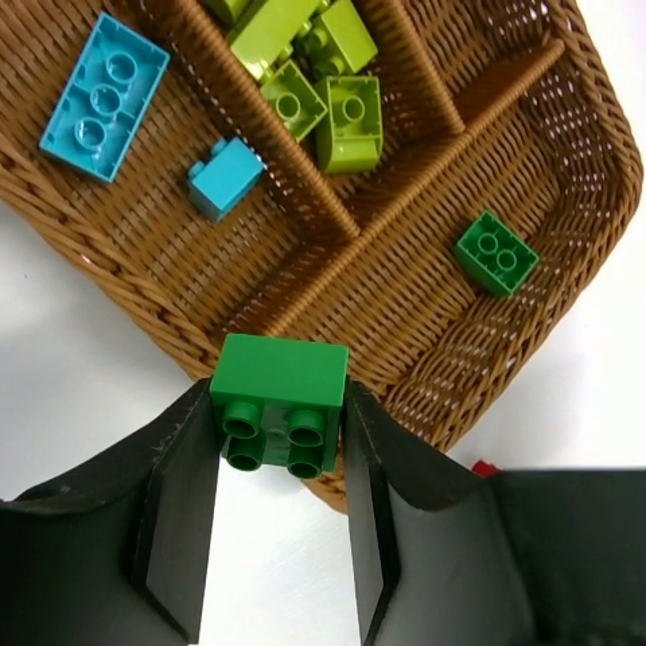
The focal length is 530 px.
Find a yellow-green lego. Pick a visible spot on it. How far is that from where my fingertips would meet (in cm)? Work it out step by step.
Where the fingertips would meet: pixel (281, 389), depth ≈ 14.9 cm
Yellow-green lego: pixel (341, 47), depth ≈ 26.0 cm
Forward = object depth − fingertip depth = 26.0 − 14.9 = 11.1 cm
Right of the fingertips ≈ 2.5 cm
Down from the fingertips ≈ -15.5 cm
Total distance = √(forward² + right² + down²) = √(11.1² + 2.5² + (-15.5)²) = 19.2 cm
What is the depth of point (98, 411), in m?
0.276
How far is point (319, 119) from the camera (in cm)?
26.8
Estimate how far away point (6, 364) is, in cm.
25.4
